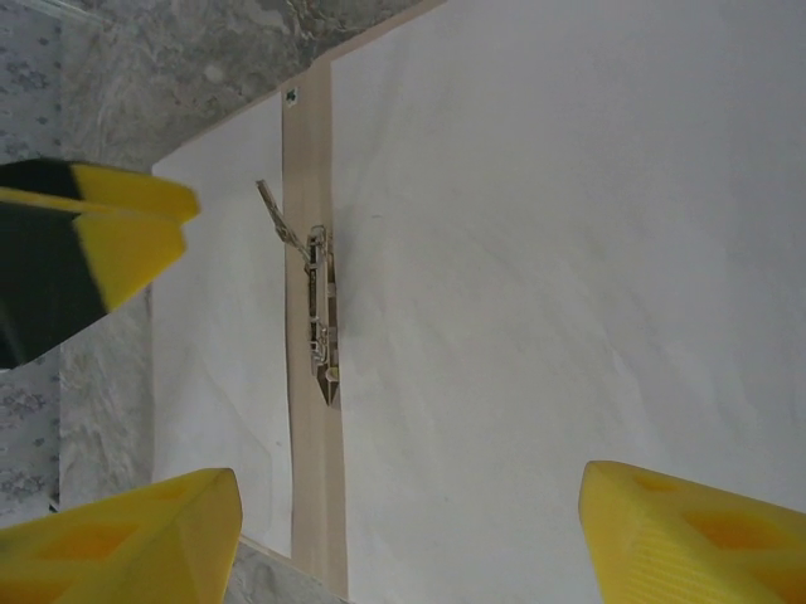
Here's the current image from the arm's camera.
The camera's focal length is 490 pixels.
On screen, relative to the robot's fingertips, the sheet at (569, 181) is higher.
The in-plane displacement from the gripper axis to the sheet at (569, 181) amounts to 6.3 centimetres to the right and 3.3 centimetres up.
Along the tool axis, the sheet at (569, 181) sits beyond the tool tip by 12.2 centimetres.
